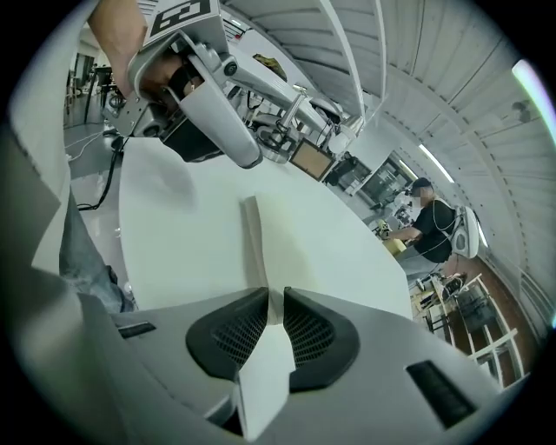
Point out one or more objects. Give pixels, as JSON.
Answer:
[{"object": "glasses case", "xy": [254, 240]}]

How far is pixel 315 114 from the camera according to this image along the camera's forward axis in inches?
24.69

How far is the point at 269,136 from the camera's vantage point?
40.6 centimetres

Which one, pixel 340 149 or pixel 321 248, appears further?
pixel 340 149

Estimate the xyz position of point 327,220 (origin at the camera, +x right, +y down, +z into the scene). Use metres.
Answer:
(0.123, -0.004, 0.316)

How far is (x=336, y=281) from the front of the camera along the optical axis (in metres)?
0.187

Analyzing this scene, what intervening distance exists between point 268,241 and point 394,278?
43.6 cm

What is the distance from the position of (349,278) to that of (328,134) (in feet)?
3.594

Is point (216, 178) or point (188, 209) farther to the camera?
point (216, 178)

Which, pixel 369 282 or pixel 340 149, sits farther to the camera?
pixel 340 149

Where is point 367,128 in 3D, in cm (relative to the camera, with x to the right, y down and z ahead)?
(285.3, -302.4, 321.5)

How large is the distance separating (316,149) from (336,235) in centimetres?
34.6

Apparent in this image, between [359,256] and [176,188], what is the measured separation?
381 millimetres

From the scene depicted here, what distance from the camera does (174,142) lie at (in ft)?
0.365

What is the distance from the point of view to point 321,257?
20.6 cm

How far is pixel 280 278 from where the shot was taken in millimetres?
139

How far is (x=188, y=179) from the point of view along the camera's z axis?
0.568ft

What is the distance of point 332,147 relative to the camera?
32.8 centimetres
